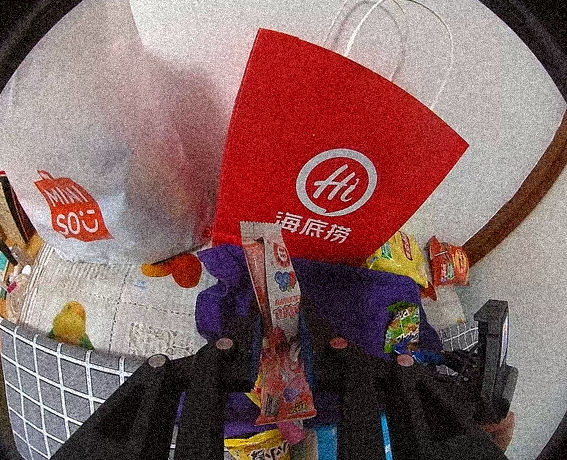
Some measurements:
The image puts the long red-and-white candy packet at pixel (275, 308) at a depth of 10.4 centimetres.
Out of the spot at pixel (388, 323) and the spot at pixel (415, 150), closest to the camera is the spot at pixel (415, 150).
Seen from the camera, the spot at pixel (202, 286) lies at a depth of 25.7 centimetres.
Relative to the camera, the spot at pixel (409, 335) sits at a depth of 25.5 centimetres.
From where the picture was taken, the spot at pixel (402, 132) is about 16.6 centimetres away.
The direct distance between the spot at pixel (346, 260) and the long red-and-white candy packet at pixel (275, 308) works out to 22.4 centimetres.
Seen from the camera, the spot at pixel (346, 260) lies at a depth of 30.7 centimetres.
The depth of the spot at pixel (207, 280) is 26.6 centimetres.
